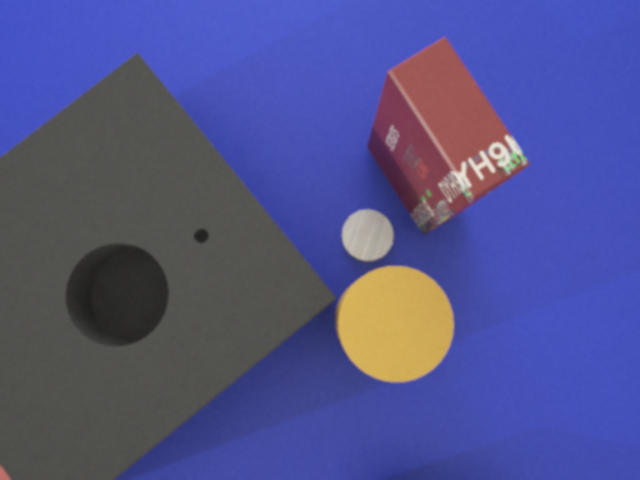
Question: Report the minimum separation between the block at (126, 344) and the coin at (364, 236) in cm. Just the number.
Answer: 1.6

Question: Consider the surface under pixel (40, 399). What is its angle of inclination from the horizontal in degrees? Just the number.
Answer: 0

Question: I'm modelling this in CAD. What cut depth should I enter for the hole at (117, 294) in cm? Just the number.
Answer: 2.3

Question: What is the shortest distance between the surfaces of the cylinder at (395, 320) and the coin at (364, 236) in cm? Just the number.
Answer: 0.6

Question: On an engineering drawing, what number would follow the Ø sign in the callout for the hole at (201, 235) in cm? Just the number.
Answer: 0.5

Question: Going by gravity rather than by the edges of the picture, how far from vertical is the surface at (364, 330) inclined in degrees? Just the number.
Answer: 90

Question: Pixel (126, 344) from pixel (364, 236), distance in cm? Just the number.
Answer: 9.9

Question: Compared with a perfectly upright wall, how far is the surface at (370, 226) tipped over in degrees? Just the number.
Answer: 90

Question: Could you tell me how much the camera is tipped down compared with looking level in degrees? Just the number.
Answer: 84

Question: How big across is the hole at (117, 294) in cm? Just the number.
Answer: 3.4

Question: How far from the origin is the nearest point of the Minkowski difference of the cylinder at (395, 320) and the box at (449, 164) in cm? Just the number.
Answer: 2.0

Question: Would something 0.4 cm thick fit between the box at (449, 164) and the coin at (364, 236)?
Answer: yes

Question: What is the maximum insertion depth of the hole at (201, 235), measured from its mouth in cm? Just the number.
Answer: 0.4

